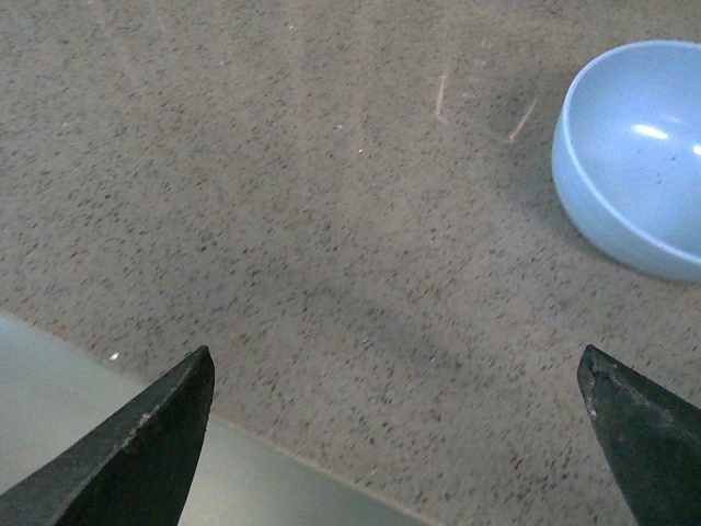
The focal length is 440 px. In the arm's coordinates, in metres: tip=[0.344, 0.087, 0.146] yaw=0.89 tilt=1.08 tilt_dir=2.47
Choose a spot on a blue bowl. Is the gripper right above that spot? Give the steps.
Blue bowl: pixel (627, 147)
Spot straight below the gripper: (363, 448)
Offset right in the image ≈ 0.162 m
Offset up in the image ≈ 0.173 m
Image right, in the arm's axes = (cos(yaw), sin(yaw)) = (cos(0.89), sin(0.89)) = (0.629, 0.777)
Image up, in the arm's axes = (-sin(yaw), cos(yaw)) = (-0.777, 0.629)
Move = offset right × image right + offset up × image up = 0.162 × (0.629, 0.777) + 0.173 × (-0.777, 0.629) = (-0.033, 0.235) m
Goal = tip + move = (0.344, 0.087) + (-0.033, 0.235) = (0.311, 0.322) m
Distance to move = √((-0.033)² + 0.235²) = 0.237 m
Lined up (within 0.02 m)? 0.237 ≥ 0.02, so no
